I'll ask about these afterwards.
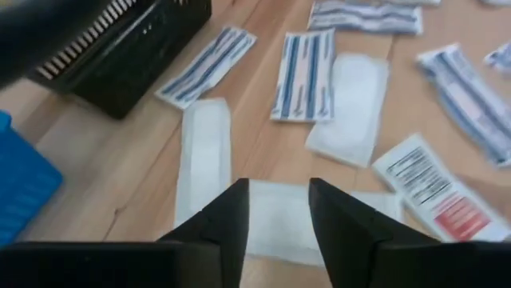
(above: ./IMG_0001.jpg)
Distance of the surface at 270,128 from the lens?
174 millimeters
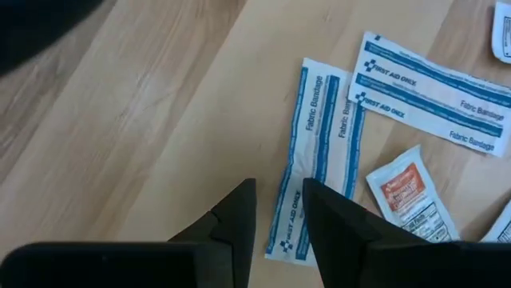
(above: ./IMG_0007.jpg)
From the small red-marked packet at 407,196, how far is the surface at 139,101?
128 millimeters
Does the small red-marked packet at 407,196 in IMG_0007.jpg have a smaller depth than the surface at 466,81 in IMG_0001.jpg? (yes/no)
yes
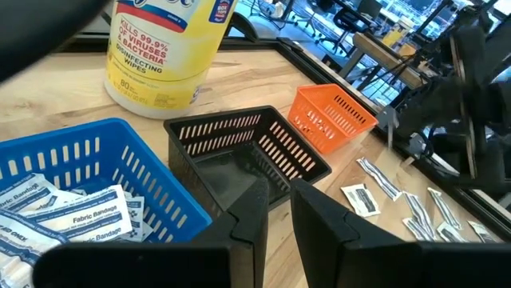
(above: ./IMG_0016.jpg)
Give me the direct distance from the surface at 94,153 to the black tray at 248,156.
175 millimeters
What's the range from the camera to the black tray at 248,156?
331 millimeters
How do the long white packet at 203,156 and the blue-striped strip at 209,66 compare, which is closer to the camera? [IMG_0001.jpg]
the long white packet
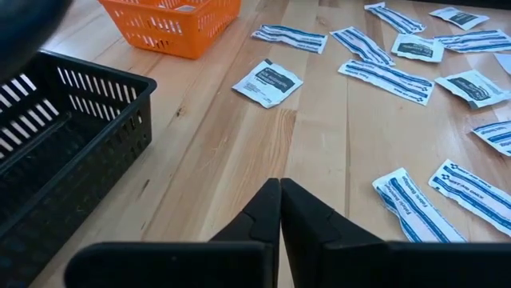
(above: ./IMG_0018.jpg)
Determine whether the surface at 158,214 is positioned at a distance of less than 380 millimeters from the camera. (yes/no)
yes
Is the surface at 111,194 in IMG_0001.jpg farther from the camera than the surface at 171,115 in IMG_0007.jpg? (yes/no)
yes
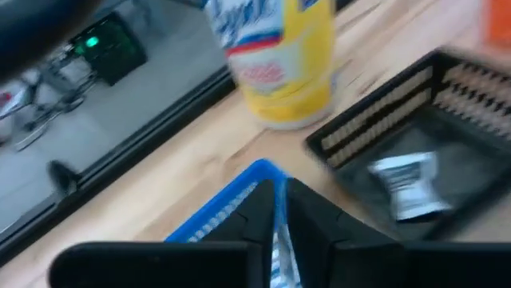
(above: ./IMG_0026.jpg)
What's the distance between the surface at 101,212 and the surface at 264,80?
245 millimeters
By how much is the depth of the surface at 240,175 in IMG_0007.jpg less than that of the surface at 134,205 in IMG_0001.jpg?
50 millimeters
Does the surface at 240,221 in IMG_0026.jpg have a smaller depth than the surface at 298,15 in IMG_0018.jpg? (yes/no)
yes
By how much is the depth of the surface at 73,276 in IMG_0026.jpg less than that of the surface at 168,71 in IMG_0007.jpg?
68 millimeters
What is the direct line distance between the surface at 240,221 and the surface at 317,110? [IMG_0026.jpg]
226 millimeters
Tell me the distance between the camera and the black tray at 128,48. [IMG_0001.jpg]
169 millimeters
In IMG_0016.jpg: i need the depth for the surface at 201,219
172 millimeters
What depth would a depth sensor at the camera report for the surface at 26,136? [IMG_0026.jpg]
2228 millimeters
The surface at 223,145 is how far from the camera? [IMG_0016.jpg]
309 millimeters
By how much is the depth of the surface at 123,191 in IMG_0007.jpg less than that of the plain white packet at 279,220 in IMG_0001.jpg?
42 millimeters
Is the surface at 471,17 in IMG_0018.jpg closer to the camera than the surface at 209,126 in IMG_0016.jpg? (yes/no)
no
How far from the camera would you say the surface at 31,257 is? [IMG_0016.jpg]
138 millimeters
